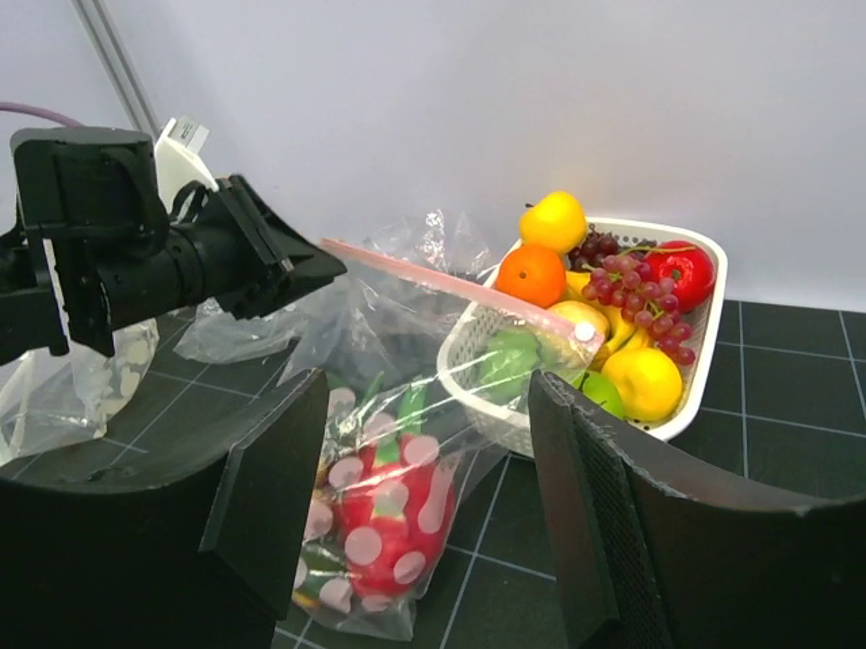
Along the line the hand is pointing, how far ahead of the fingertips does the food @ 531,276 lie? Give it in inches. Roughly is fine. Say it as you would aloud.
Answer: Thirteen inches.
Find the left/right offset of the food @ 531,276 relative to the tips of the gripper. Give it in inches. Roughly is fine. Say it as you would aloud.
Answer: Four inches to the right.
